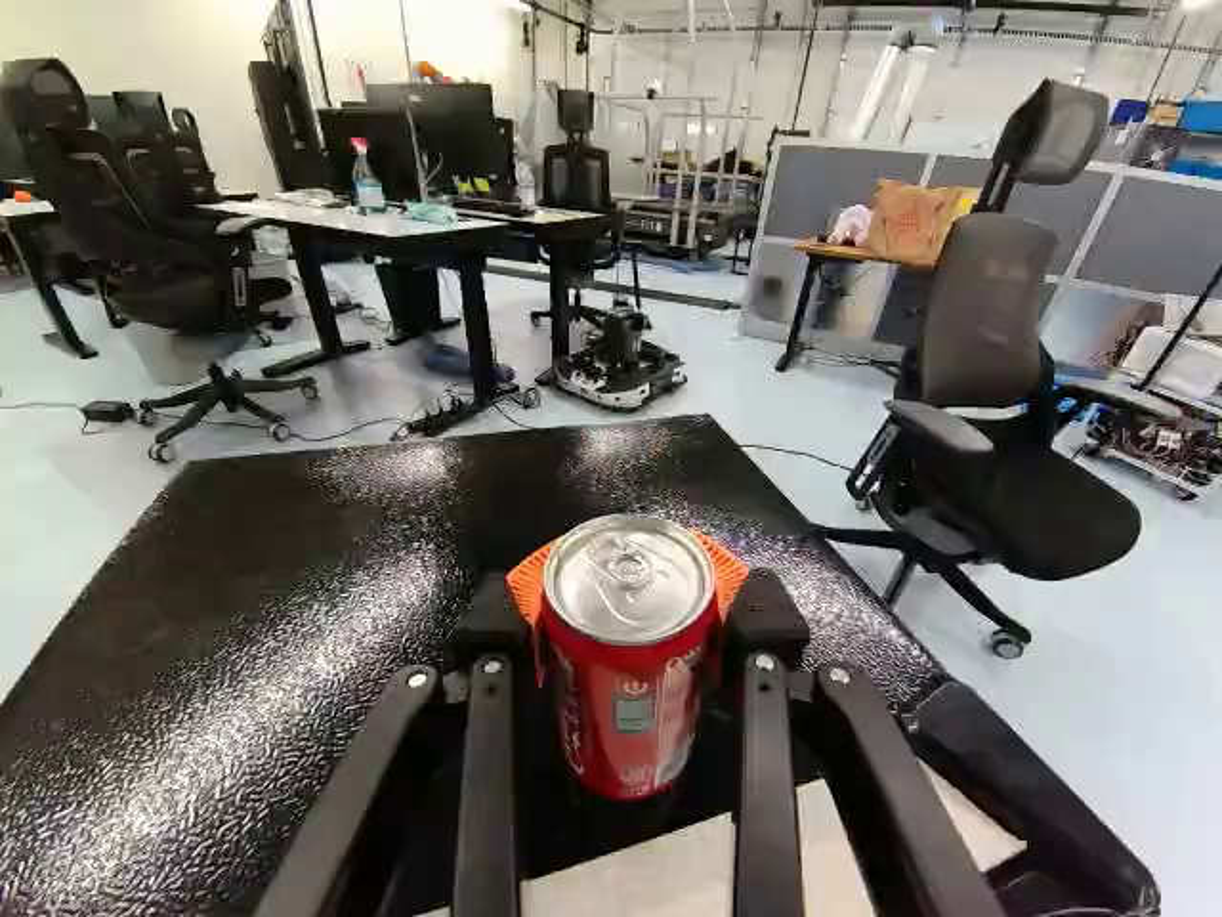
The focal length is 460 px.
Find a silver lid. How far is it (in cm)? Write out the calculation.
Pixel: (625, 577)
Edge pixels: (545, 579), (713, 579)
Span in the image = 713 − 545 = 168 px
Real span ≈ 5.3 cm
Depth = focal length × real span ÷ span in the image = 460 × 5.3 ÷ 168 = 14.5 cm
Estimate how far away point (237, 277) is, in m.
1.518
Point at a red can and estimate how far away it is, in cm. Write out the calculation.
Pixel: (631, 616)
Edge pixels: (548, 656), (703, 656)
Span in the image = 703 − 548 = 155 px
Real span ≈ 4.8 cm
Depth = focal length × real span ÷ span in the image = 460 × 4.8 ÷ 155 = 14.2 cm
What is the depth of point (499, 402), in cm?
220.7
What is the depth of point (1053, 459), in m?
1.151
